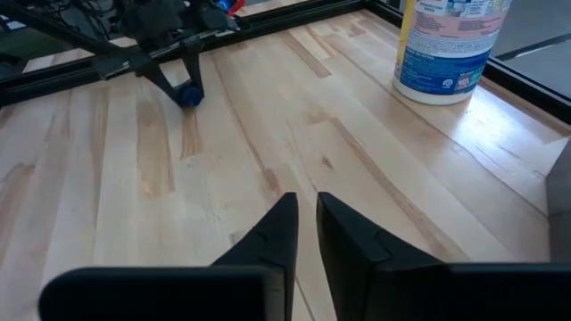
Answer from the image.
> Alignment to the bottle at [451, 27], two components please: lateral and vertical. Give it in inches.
right 6.6, up 3.1
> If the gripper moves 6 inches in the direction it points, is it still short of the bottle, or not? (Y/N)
Y
